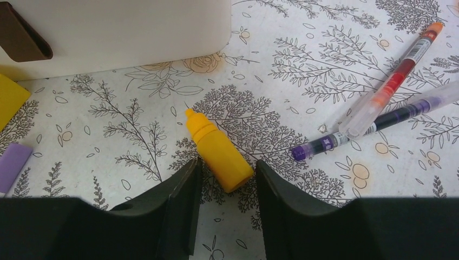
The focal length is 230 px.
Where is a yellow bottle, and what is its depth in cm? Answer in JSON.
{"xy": [231, 170], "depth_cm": 13.6}
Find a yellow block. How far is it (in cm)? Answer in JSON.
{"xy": [14, 95], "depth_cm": 16.6}
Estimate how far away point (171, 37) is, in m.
0.161
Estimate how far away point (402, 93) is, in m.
0.175
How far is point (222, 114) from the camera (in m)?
0.169
